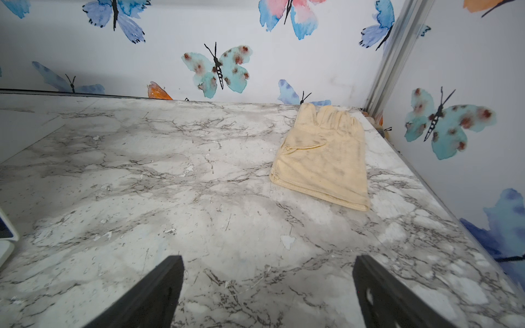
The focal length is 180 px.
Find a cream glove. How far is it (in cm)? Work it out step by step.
Position in the image: (318, 166)
Edges: (285, 139), (365, 164)
Size in pixels = √((365 − 285)² + (164 − 139)²) = 84 px
Actual size ≈ 12.9 cm
Distance = focal length × actual size / size in pixels = 180 × 12.9 / 84 = 27.6 cm
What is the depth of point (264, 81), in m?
0.42
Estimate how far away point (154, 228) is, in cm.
19.9
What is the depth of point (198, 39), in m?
0.38
